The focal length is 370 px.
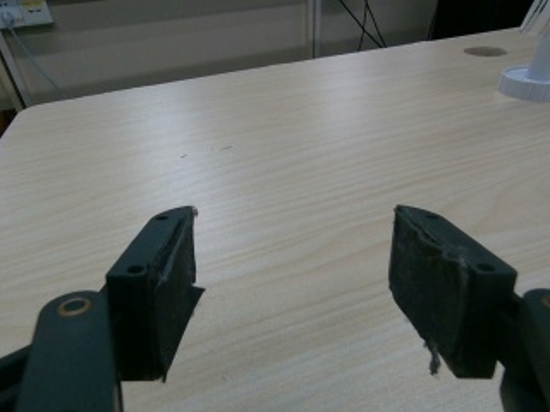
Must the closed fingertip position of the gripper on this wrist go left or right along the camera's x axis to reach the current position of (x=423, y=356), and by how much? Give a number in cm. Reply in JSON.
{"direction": "right", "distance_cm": 4.9}

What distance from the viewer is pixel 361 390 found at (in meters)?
0.129

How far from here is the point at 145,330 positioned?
7.0 cm

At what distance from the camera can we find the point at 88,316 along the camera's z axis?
0.062m

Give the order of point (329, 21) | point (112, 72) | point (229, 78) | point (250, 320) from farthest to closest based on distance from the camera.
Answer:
point (329, 21), point (112, 72), point (229, 78), point (250, 320)

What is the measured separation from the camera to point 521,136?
0.290 meters

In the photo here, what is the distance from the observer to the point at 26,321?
0.155 m

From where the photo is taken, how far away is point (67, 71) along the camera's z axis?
1.306m

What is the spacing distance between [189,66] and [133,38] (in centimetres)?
22.2

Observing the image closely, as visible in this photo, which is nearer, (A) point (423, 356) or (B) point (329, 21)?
(A) point (423, 356)

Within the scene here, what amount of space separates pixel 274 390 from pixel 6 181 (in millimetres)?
240

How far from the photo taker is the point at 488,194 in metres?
0.225

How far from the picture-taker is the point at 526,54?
47.8cm

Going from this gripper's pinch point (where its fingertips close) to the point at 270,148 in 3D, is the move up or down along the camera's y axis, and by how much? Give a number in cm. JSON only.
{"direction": "up", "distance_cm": 5.1}

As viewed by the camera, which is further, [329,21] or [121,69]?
[329,21]

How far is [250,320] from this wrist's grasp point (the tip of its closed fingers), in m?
0.059

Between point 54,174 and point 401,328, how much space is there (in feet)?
0.805

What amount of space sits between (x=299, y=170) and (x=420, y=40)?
1792 millimetres

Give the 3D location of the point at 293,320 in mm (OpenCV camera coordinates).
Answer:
(7, 47, 154)

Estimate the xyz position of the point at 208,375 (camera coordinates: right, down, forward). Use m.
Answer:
(-0.024, 0.062, 0.135)

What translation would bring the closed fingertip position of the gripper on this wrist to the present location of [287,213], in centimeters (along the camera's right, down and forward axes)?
(0.1, -0.3, 10.1)

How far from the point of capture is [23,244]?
0.197 m

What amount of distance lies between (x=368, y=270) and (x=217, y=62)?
56.93 inches

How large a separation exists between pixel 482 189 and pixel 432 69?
10.32 inches

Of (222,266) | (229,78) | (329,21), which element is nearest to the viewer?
(222,266)

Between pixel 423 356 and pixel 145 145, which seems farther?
pixel 145 145

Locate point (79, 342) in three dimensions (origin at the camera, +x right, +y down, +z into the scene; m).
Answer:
(-0.030, 0.021, 0.056)
